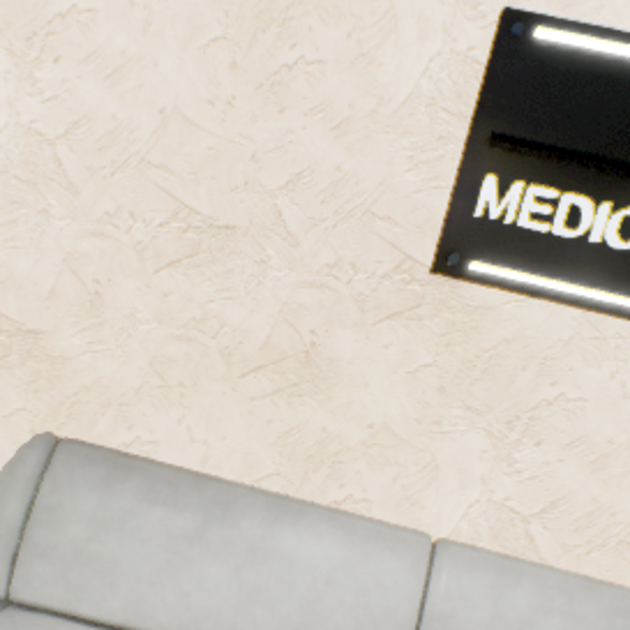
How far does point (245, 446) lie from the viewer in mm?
2332

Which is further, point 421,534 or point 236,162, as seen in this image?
point 236,162

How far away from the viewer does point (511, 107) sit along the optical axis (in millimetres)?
2225

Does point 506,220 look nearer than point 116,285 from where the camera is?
Yes

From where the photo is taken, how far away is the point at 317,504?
7.26 feet

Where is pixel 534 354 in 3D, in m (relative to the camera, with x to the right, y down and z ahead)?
(0.65, 0.13, 2.27)

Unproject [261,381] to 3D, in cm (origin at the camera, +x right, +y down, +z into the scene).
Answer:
(-17, 22, 233)

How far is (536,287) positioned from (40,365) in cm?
157

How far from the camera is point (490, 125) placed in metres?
2.23

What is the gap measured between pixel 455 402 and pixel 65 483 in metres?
1.22

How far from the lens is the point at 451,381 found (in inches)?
90.1

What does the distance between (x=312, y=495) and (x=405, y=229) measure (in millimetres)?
871

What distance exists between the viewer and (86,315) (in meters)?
2.36

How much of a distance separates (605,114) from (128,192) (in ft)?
4.62

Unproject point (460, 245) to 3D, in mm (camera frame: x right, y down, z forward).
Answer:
(417, -185, 2233)

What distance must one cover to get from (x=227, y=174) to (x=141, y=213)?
0.29m

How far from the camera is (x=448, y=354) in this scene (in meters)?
2.29

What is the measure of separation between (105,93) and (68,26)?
23 cm

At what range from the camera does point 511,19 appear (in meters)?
2.22

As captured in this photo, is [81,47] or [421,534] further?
[81,47]

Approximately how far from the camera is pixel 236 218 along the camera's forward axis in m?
2.33
